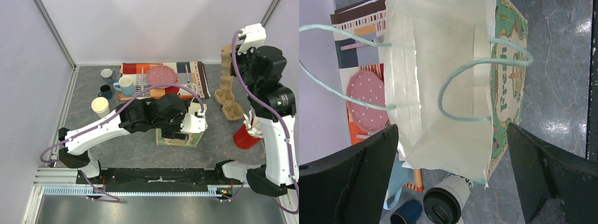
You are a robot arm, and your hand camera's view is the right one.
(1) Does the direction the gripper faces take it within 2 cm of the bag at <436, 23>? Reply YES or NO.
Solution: NO
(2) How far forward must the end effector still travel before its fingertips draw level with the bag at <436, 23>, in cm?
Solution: 20.9
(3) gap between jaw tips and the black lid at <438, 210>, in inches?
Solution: 14.0
